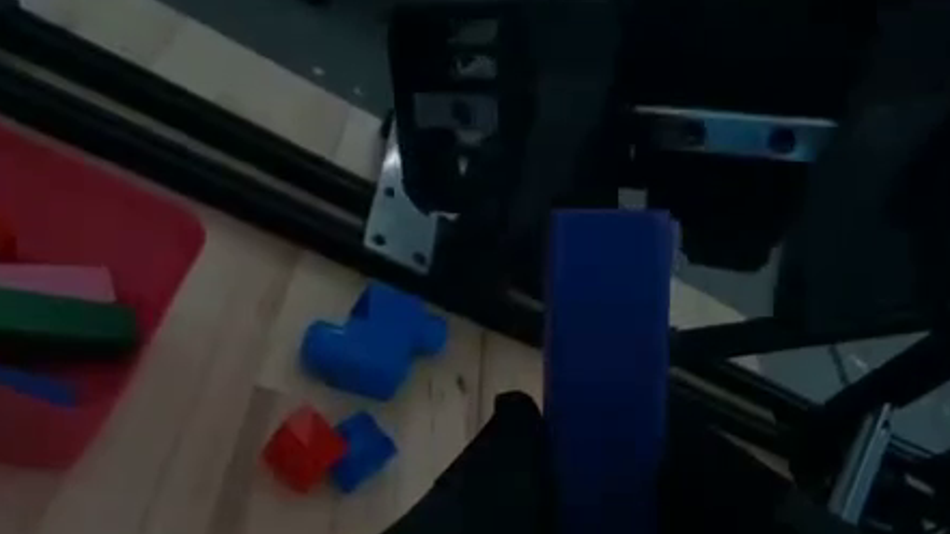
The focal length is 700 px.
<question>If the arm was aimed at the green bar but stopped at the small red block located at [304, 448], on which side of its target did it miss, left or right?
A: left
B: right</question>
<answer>B: right</answer>
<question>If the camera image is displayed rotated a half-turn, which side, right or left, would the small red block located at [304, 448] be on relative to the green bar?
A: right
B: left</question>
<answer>B: left</answer>
